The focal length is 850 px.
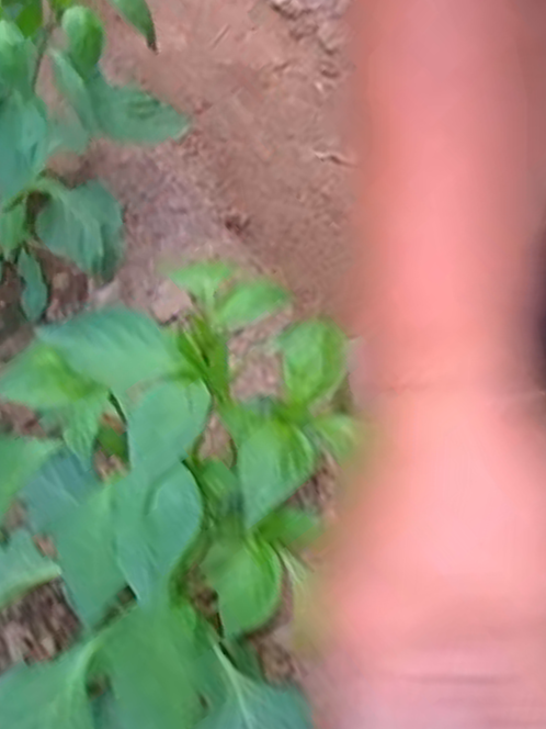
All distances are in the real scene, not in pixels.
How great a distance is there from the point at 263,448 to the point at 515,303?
7.06 inches

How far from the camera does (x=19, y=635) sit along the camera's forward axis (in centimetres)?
68.3

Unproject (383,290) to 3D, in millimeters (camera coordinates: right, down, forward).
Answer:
(38, -27, 302)

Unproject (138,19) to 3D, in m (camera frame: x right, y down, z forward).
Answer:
(-0.120, -0.310, 0.723)

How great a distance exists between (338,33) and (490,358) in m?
1.168

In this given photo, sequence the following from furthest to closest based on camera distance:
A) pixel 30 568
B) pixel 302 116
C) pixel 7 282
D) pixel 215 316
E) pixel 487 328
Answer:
pixel 302 116 → pixel 7 282 → pixel 30 568 → pixel 215 316 → pixel 487 328

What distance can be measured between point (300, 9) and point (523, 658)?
129.9cm

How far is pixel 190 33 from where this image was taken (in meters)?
1.339

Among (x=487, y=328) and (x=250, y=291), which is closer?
(x=487, y=328)

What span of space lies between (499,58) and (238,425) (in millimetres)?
224

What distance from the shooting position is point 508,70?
0.311 meters

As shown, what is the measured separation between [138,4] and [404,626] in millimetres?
623

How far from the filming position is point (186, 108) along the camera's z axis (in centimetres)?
119.9

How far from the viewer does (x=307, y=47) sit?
1.316 meters

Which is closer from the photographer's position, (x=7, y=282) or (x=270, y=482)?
(x=270, y=482)

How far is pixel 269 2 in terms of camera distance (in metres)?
1.391

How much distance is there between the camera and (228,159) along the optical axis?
109.8 centimetres

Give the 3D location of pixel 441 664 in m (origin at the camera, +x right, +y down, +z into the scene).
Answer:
(0.048, 0.086, 0.267)

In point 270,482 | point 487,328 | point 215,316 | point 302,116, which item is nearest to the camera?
point 487,328

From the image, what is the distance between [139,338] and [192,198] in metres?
0.516

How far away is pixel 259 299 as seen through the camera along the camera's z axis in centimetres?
50.9

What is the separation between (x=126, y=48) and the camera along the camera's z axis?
1.232m

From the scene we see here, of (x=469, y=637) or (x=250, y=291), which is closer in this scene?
(x=469, y=637)
